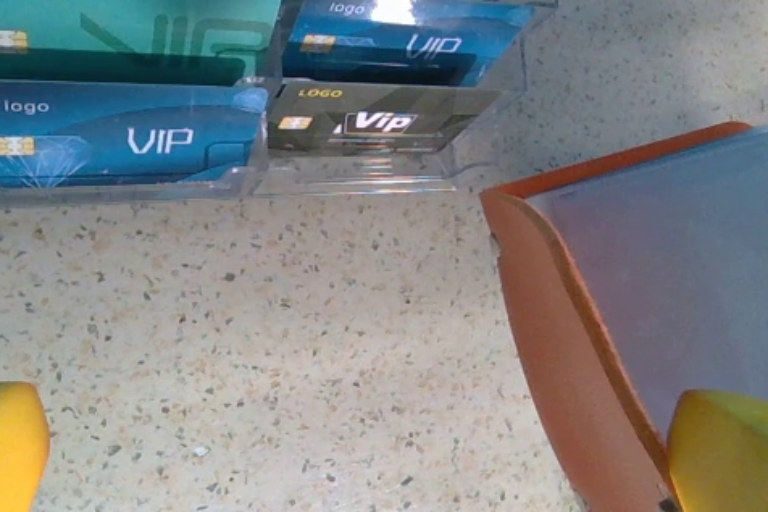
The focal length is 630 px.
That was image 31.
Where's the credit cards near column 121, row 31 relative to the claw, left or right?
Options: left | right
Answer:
left
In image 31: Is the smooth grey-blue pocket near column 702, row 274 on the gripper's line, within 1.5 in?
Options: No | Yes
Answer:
No
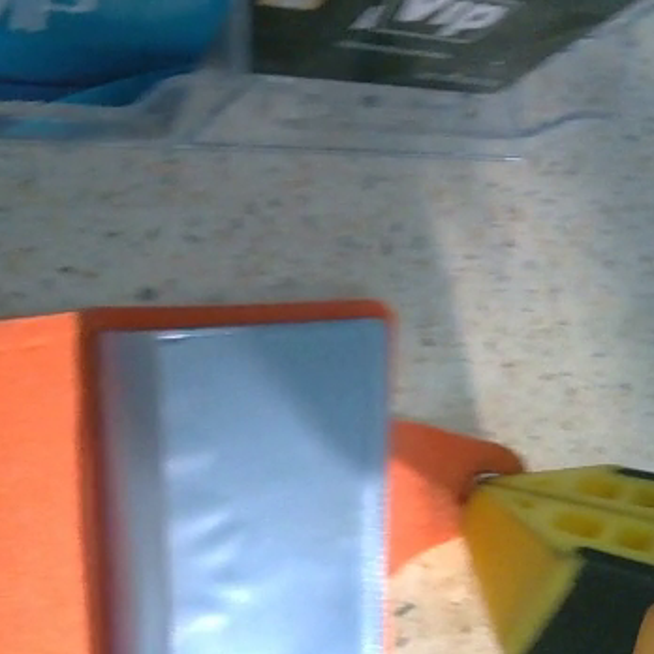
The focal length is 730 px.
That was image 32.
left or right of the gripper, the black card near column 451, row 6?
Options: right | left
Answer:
right
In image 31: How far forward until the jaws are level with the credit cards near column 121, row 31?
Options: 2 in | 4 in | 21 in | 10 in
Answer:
4 in
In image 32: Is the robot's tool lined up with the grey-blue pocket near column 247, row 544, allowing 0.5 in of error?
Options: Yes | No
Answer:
No
